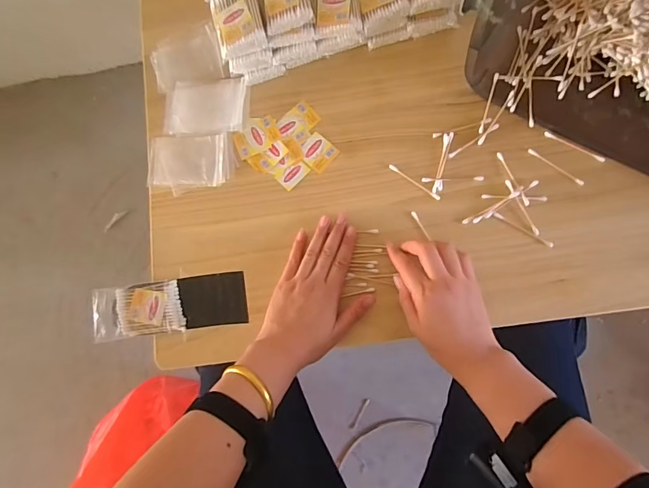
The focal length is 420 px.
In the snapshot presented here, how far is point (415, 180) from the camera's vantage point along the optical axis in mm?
491

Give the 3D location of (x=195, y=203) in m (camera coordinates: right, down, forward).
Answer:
(-0.163, -0.052, 0.533)

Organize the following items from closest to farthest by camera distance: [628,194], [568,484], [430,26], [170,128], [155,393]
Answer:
1. [568,484]
2. [628,194]
3. [430,26]
4. [170,128]
5. [155,393]

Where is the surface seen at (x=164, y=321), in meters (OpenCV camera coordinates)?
(-0.191, 0.092, 0.512)

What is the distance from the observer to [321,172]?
0.517 metres

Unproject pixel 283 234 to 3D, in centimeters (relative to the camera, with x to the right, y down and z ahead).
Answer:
(-4.9, -1.3, 51.4)

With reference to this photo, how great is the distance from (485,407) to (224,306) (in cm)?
30.6

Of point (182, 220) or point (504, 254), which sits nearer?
point (504, 254)

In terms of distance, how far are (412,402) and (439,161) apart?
0.610 meters

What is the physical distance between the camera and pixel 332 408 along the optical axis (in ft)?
2.945

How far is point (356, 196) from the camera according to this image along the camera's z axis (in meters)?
0.504

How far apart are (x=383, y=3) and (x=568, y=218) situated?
32.2 centimetres

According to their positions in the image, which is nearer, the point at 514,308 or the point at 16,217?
the point at 514,308

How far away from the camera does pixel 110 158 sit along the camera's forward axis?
1148mm

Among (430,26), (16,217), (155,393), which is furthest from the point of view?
(16,217)

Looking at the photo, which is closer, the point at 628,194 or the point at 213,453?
the point at 213,453

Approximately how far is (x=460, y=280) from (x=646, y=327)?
714 mm

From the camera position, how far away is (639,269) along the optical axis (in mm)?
432

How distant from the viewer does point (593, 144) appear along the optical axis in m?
0.510

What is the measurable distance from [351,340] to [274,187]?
0.208m

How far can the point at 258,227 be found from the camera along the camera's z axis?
0.518 metres

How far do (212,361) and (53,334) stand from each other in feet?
2.623

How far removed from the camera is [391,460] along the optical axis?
0.903 metres
